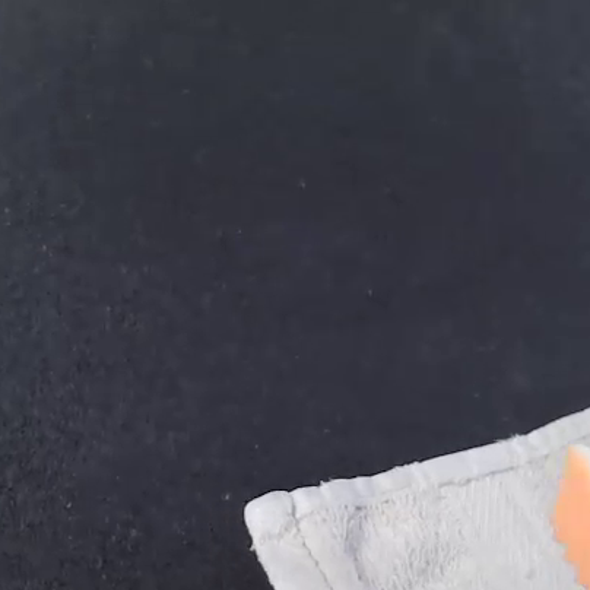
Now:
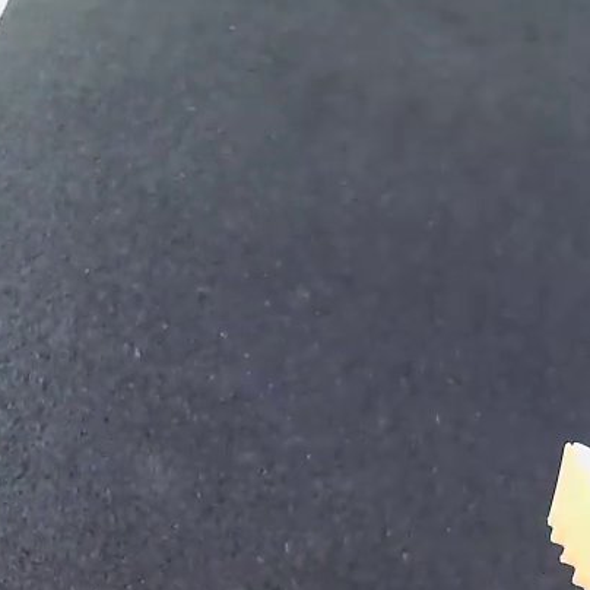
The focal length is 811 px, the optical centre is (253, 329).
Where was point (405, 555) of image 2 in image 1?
out of view
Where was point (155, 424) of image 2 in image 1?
out of view
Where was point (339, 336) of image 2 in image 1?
out of view
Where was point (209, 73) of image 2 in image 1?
out of view
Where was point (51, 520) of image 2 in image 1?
out of view
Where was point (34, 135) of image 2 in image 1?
out of view
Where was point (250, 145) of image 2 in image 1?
out of view
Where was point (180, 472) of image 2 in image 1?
out of view
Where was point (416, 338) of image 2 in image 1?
[31, 163]
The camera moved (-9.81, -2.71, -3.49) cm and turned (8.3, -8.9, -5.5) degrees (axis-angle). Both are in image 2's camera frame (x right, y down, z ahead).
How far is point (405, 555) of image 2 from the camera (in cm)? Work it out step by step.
In image 1: out of view, so can't triangulate
Estimated depth ≈ 26.8 cm
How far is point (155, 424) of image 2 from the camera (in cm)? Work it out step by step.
In image 1: out of view, so can't triangulate
Estimated depth ≈ 29.3 cm
